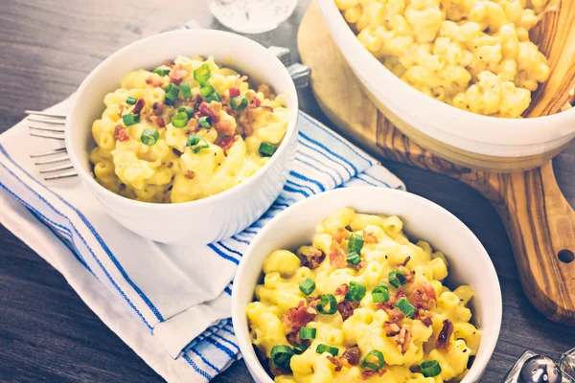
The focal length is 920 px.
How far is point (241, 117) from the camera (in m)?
0.50
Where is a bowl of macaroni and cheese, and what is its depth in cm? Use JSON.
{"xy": [185, 135], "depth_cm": 48.4}
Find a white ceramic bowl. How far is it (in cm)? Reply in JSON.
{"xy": [203, 210], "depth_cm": 46.7}
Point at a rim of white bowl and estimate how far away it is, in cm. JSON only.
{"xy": [167, 36], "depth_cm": 52.9}
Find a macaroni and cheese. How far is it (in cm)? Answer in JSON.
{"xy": [184, 131], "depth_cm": 48.5}
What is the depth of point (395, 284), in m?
0.44
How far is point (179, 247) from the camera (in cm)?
51.2
